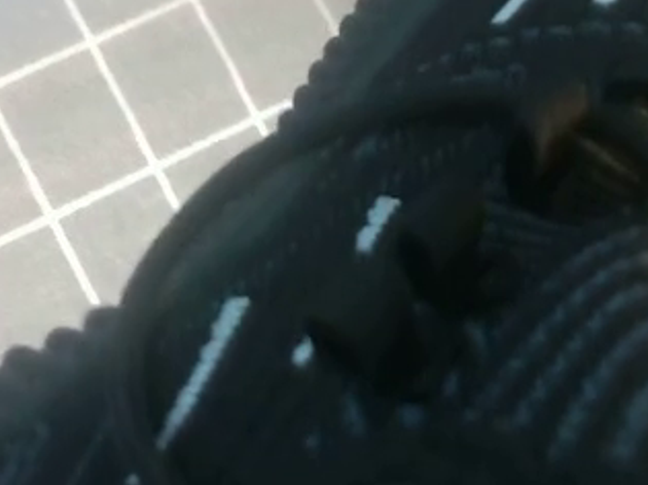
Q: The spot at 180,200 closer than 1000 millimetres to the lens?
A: Yes
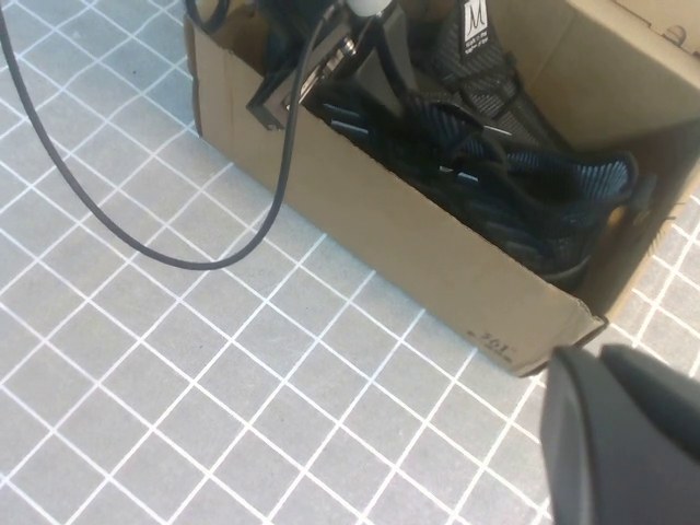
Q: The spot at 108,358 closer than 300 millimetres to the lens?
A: No
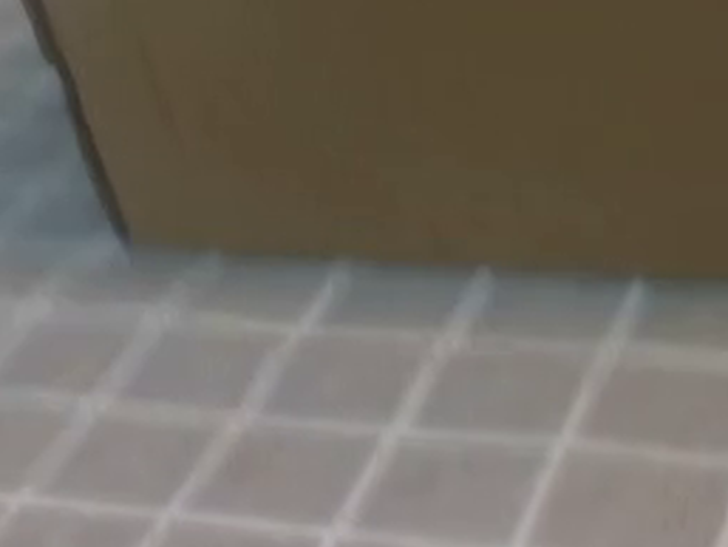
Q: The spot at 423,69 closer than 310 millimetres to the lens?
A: No
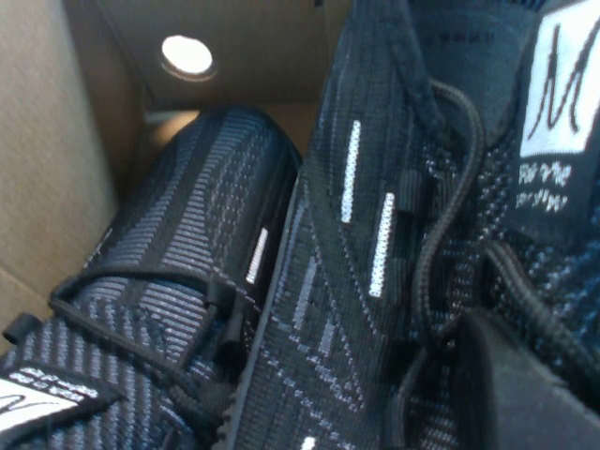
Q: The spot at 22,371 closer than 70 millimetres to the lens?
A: No
